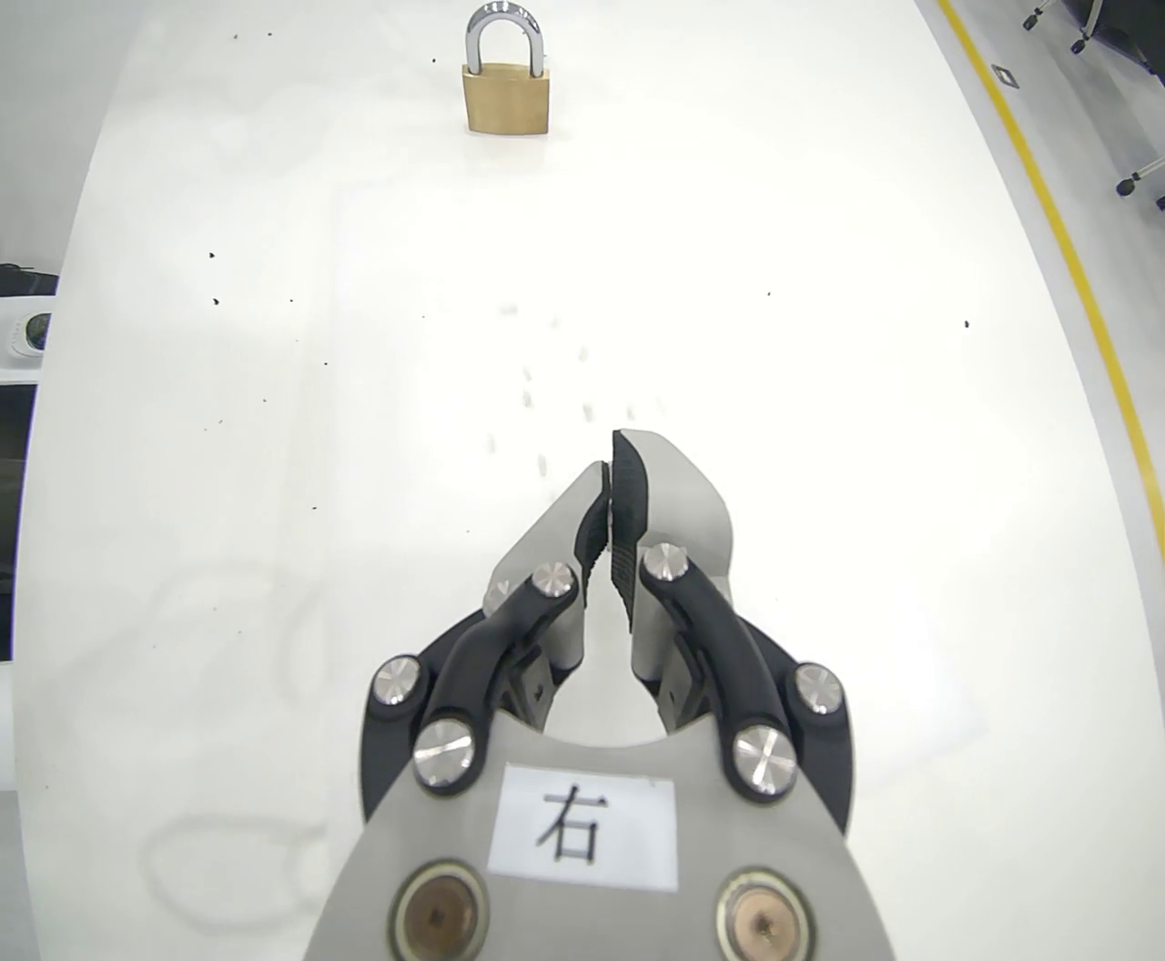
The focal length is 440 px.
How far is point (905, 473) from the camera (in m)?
0.226
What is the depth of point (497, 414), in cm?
20.5
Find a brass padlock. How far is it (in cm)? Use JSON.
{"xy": [507, 98], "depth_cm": 22.9}
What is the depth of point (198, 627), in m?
0.171
